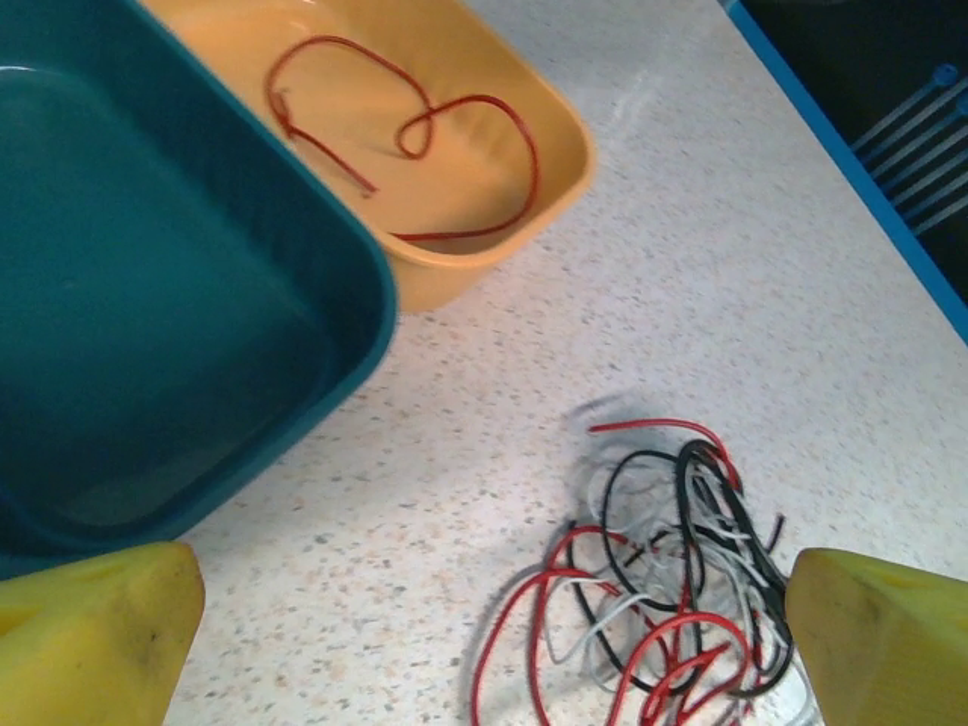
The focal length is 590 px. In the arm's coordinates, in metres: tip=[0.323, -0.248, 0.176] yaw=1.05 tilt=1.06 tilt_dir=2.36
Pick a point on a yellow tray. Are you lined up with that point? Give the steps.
Yellow tray: pixel (560, 168)
Where the gripper would land if lowered vertically: (317, 648)
Offset right in the image ≈ 0.089 m
Offset up in the image ≈ 0.245 m
Image right, in the arm's axes = (cos(yaw), sin(yaw)) = (cos(1.05), sin(1.05)) = (0.498, 0.867)
Image up, in the arm's axes = (-sin(yaw), cos(yaw)) = (-0.867, 0.498)
Move = offset right · image right + offset up · image up = 0.089 · (0.498, 0.867) + 0.245 · (-0.867, 0.498) = (-0.168, 0.199) m
Target = tip + move = (0.323, -0.248) + (-0.168, 0.199) = (0.155, -0.049) m
Distance to move = √((-0.168)² + 0.199²) = 0.260 m
Lined up (within 0.02 m)? 0.260 ≥ 0.02, so no
